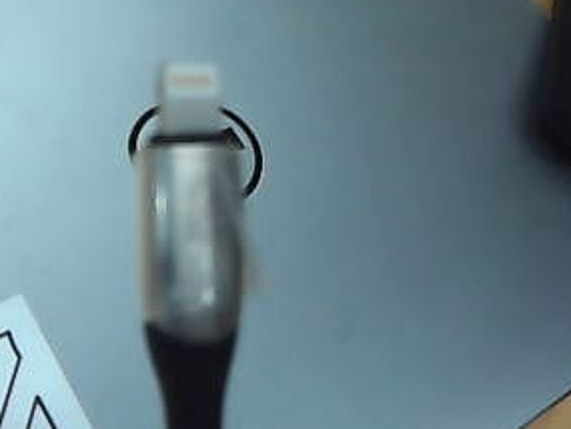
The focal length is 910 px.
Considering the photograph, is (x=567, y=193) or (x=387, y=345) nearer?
(x=387, y=345)

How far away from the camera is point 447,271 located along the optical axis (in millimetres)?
272

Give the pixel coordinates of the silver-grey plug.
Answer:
(191, 179)

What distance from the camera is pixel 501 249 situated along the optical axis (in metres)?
0.28

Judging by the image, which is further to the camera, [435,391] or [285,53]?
[285,53]

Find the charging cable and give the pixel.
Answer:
[183, 393]

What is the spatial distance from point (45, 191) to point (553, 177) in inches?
6.50

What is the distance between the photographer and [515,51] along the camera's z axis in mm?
332

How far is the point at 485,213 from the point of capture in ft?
0.94

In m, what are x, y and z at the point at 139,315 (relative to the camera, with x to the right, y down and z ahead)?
(-0.037, 0.026, 0.236)

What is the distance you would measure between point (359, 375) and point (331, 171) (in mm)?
65

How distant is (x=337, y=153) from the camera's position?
283 millimetres

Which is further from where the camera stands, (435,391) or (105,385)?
(435,391)

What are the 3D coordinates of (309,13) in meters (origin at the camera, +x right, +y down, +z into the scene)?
(0.008, -0.070, 0.312)

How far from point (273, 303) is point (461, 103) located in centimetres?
10.8

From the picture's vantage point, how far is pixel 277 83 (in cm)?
29.1

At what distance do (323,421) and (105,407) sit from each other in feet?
0.18

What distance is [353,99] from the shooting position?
29.7cm

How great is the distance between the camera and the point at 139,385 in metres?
0.23

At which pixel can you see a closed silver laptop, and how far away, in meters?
(37, 115), 0.259 meters
